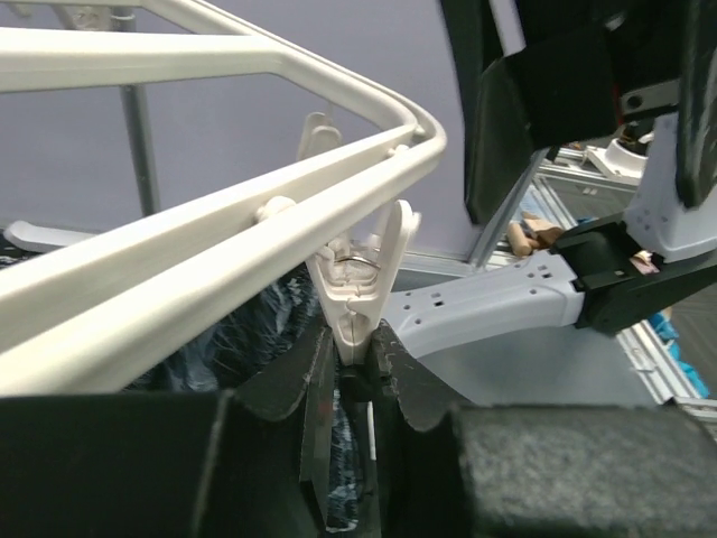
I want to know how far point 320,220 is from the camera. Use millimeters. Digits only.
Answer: 104
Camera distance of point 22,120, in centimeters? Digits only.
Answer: 55.1
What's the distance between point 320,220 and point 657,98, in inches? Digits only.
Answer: 7.0
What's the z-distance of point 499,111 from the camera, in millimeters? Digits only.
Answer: 194
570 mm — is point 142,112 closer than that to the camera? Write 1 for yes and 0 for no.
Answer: 1
